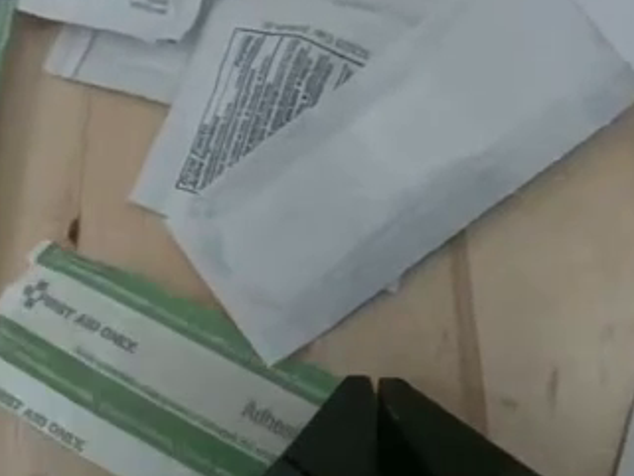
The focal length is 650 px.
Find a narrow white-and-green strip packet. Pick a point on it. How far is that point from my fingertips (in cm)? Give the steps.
Where the fingertips would meet: pixel (392, 399), depth ≈ 10.9 cm
Narrow white-and-green strip packet: pixel (113, 362), depth ≈ 11.6 cm
Forward = object depth - fingertip depth = 11.6 - 10.9 = 0.7 cm
Right of the fingertips ≈ -4.9 cm
Down from the fingertips ≈ -0.5 cm
Total distance = √(forward² + right² + down²) = √(0.7² + (-4.9)² + (-0.5)²) = 5.0 cm
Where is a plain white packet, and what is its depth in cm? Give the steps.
Pixel: (540, 54)
Edges: (367, 68), (482, 213)
Size in pixels = √((482 - 367)² + (213 - 68)²) = 185 px
Real size ≈ 3.4 cm
Distance = focal length · real size / size in pixels = 650 · 3.4 / 185 = 11.9 cm
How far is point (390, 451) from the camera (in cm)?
9.1
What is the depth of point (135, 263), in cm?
12.0
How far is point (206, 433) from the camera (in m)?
0.111
